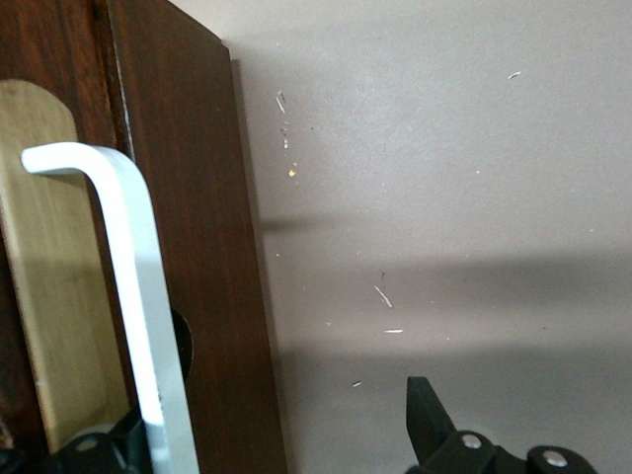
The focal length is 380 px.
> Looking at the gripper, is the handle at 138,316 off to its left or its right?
Left
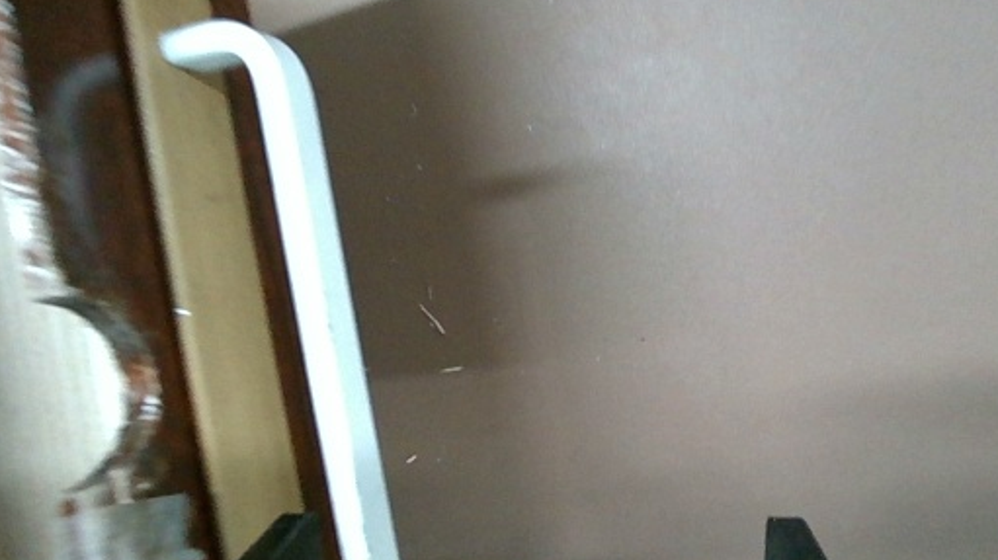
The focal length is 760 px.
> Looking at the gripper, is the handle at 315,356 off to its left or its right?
Left
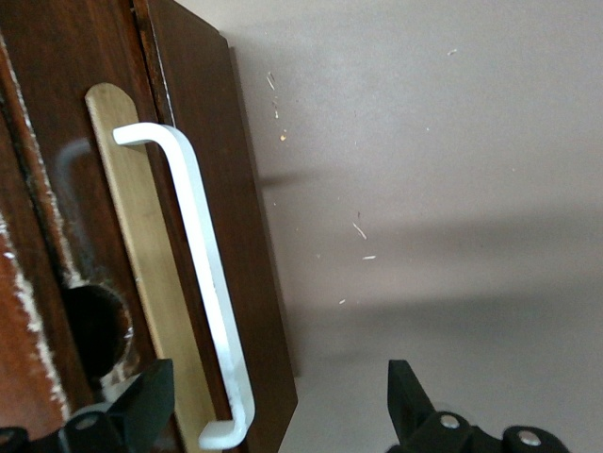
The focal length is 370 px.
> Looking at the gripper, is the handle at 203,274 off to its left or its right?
Left
